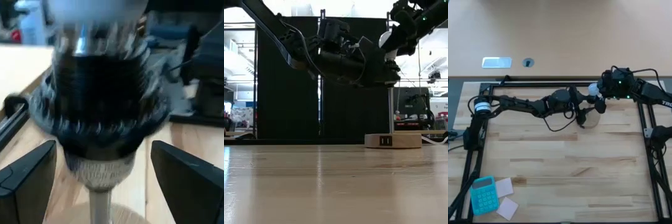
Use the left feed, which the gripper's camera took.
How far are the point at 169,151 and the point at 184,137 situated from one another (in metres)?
0.316

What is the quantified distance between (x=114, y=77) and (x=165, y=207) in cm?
24.8

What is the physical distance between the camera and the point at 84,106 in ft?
0.236

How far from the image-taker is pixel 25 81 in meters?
0.558

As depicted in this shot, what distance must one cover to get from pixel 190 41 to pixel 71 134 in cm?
109.9

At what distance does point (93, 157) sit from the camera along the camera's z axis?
7.9 cm

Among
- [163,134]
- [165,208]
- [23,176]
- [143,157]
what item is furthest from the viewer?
[163,134]

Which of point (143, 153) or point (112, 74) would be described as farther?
point (143, 153)

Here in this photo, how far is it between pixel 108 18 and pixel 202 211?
0.071 m

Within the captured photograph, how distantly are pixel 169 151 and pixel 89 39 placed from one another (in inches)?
2.33

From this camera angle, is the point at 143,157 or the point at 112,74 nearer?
the point at 112,74

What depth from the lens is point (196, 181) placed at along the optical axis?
74 millimetres

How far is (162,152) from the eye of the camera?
96 millimetres

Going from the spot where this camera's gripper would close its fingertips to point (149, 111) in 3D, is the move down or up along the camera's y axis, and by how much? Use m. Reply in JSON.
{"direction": "up", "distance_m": 0.020}

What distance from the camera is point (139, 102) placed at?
0.248 feet

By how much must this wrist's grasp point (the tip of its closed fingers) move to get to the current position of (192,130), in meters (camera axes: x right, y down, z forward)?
(0.157, 0.017, 0.299)

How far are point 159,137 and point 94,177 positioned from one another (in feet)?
1.030

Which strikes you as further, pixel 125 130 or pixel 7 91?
pixel 7 91

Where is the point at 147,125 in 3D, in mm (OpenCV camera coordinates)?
(13, 5, 76)

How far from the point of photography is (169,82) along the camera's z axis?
0.541 meters

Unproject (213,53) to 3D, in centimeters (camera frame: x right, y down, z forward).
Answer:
(16.3, -9.6, 35.1)

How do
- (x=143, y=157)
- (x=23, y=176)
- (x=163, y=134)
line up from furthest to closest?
(x=163, y=134) → (x=143, y=157) → (x=23, y=176)

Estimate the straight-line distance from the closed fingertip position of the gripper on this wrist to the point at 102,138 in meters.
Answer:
0.040

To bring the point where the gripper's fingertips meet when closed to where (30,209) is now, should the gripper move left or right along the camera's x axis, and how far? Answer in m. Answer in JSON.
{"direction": "left", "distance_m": 0.024}

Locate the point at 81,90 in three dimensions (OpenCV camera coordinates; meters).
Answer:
(-0.011, -0.008, 0.070)

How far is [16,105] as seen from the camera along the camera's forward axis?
42.2 centimetres

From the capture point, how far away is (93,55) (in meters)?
0.067
